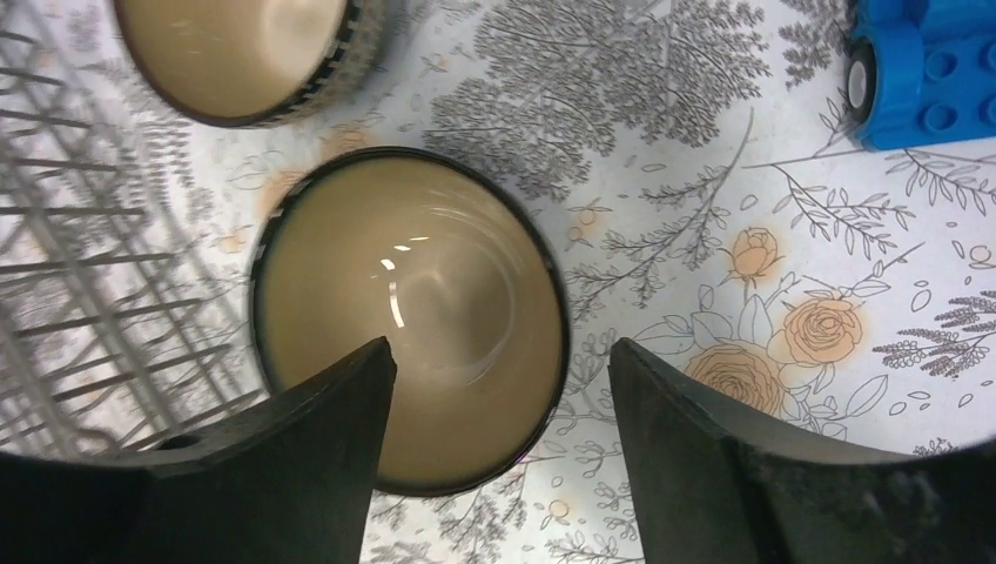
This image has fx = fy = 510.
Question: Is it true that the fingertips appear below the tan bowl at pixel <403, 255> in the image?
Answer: Yes.

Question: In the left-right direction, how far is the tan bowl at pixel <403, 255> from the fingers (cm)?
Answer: 4.2 cm left.

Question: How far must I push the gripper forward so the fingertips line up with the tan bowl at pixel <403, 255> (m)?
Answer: 0.068 m.

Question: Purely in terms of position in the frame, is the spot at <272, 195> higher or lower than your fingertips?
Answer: Higher.

